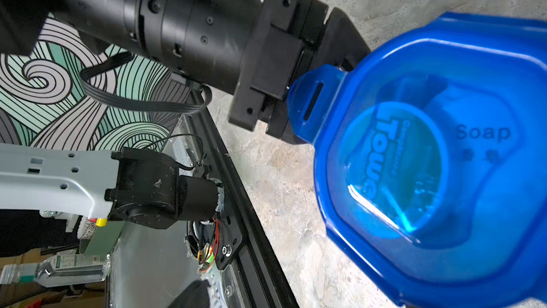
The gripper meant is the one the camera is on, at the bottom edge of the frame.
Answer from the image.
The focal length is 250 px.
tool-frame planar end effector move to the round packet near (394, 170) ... Right 0.032 m / up 0.043 m
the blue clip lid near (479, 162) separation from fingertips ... 0.074 m
